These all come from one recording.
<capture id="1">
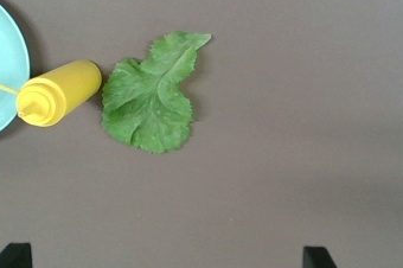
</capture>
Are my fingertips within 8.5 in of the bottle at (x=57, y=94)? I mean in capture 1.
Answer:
no
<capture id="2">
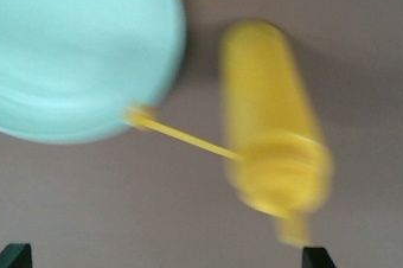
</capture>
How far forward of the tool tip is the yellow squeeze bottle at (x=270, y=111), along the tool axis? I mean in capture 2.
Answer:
3.1 in
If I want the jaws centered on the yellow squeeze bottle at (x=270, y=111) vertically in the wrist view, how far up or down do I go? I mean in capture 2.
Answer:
up 1.5 in
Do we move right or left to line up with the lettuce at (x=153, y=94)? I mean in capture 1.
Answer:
left
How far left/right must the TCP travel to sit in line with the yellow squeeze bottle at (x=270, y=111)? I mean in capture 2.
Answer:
right 1.9 in
